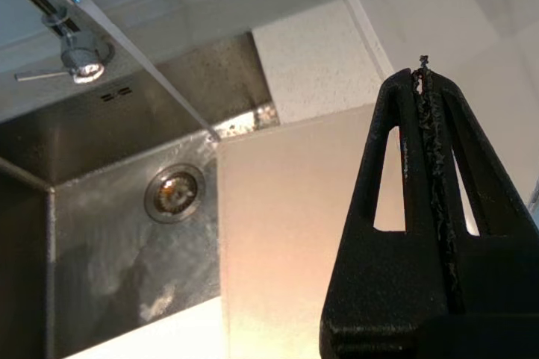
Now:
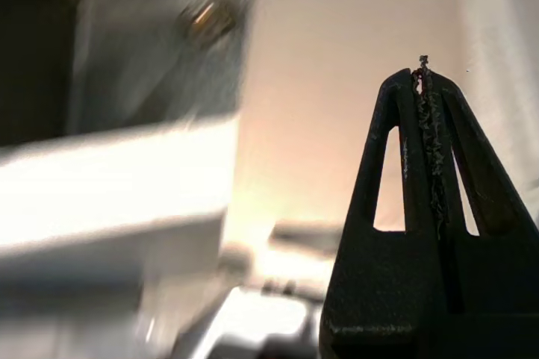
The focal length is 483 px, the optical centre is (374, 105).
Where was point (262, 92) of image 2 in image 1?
[238, 264]
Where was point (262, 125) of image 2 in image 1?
[243, 295]
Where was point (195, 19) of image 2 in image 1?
[161, 190]
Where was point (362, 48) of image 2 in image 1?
[320, 205]
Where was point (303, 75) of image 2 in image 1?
[273, 240]
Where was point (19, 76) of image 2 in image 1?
out of view
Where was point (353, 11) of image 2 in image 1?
[307, 172]
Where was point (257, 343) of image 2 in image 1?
out of view
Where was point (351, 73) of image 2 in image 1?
[315, 230]
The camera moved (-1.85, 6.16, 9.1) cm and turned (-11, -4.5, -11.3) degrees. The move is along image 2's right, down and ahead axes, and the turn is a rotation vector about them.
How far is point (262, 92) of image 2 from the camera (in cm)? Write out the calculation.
Same point in image 1: (238, 264)
Lens distortion: small
Corrected for the turn = (238, 264) rotated by (11, 4.5, 11.3) degrees = (264, 141)
Disparity in y = 141 - 92 = 49 px
Pixels from centre = 141 - 105 = 36 px
Depth = (focal length * move down - pixels from centre * move ahead) / disparity = (483 * 6.16 - 36 * 9.1) / 49 = (2975.28 - 327.6) / 49 = 2647.68 / 49 = 54.0 cm
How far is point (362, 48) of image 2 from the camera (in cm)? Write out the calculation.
Same point in image 1: (320, 205)
Lens distortion: small
Corrected for the turn = (320, 205) rotated by (11, 4.5, 11.3) degrees = (350, 103)
Disparity in y = 103 - 48 = 55 px
Pixels from centre = 103 - 105 = -2 px
Depth = (focal length * move down - pixels from centre * move ahead) / disparity = (483 * 6.16 - (-2) * 9.1) / 55 = (2975.28 - (-18.2)) / 55 = 2993.48 / 55 = 54.4 cm
